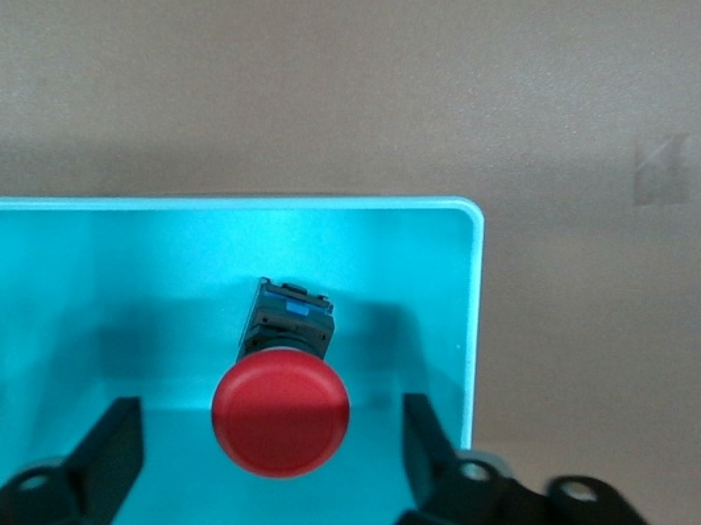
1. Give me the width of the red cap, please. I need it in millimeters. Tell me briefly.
The red cap is approximately 37mm in width.
